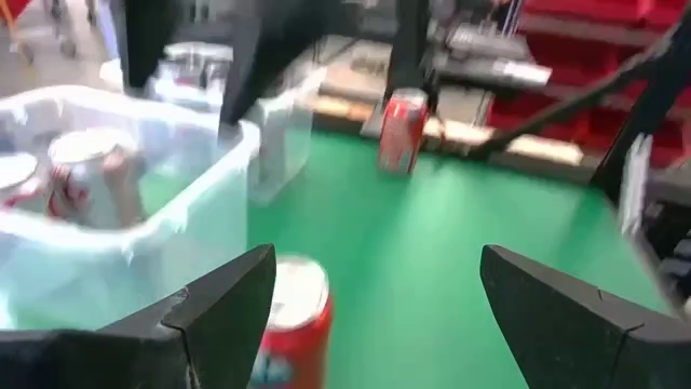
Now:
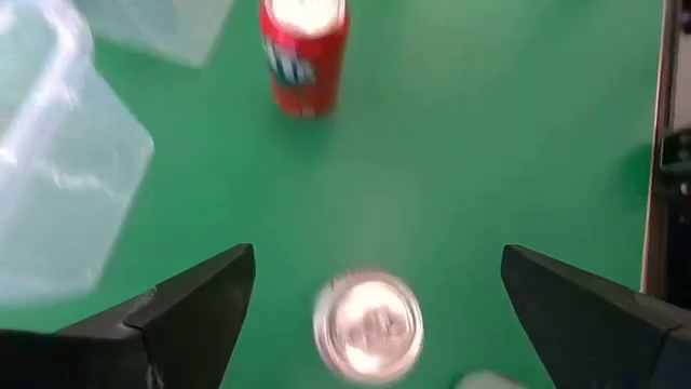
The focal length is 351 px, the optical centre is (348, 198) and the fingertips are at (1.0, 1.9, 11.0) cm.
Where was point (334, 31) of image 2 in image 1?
[313, 322]
